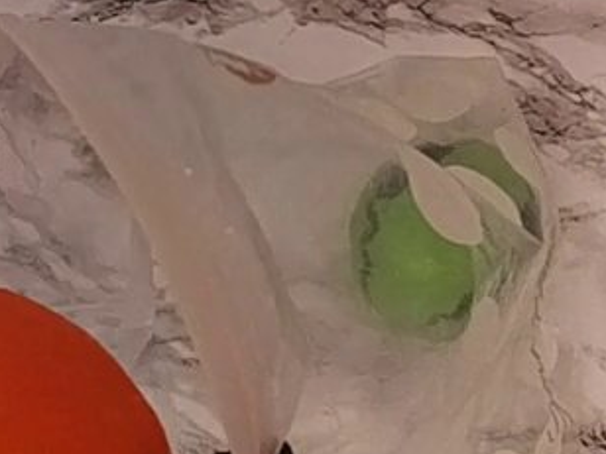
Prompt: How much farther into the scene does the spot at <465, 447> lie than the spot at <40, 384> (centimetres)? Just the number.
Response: 21.6

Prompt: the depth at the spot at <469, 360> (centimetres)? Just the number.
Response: 29.0

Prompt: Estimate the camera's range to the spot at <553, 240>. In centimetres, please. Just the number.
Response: 30.4

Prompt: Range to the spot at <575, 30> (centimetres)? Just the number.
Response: 31.1

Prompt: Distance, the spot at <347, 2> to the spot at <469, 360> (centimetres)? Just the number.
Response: 18.5

